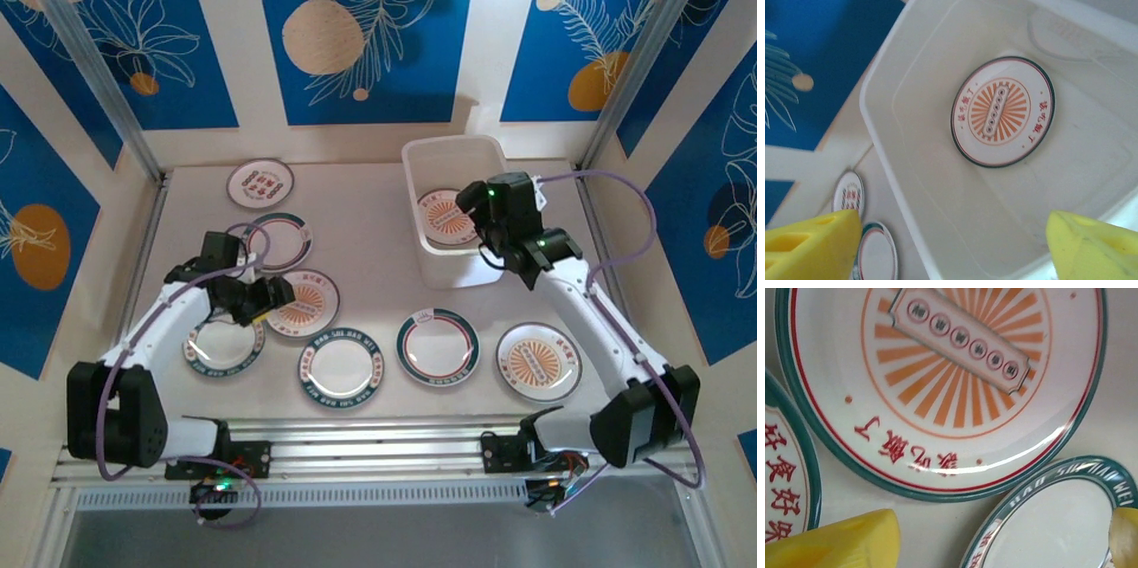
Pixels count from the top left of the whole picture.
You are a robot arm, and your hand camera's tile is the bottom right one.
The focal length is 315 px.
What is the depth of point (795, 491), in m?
0.138
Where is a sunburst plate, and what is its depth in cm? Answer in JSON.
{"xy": [943, 344], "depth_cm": 16.4}
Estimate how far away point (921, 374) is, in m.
0.162
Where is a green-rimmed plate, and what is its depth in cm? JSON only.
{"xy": [1055, 535], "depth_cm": 25.1}
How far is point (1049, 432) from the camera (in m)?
0.206
